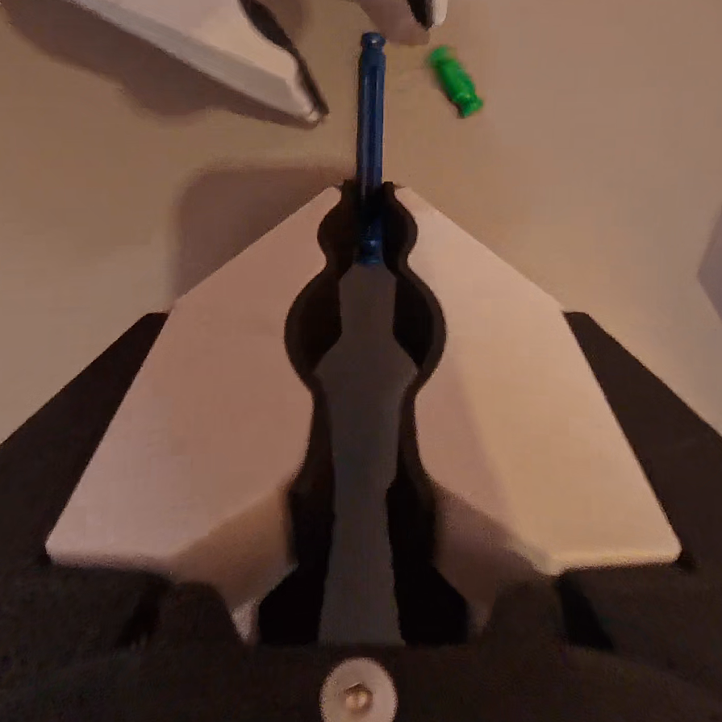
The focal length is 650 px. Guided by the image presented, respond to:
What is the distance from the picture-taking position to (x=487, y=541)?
7.1 cm

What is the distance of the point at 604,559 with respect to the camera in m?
0.068

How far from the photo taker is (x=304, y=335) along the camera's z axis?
97 millimetres

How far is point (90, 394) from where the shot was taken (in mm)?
83

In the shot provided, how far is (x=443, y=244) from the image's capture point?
0.108 metres

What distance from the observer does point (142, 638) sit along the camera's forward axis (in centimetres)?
6.5

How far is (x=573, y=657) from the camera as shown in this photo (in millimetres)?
57

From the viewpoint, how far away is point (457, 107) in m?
0.148

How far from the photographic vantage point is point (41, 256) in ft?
0.501
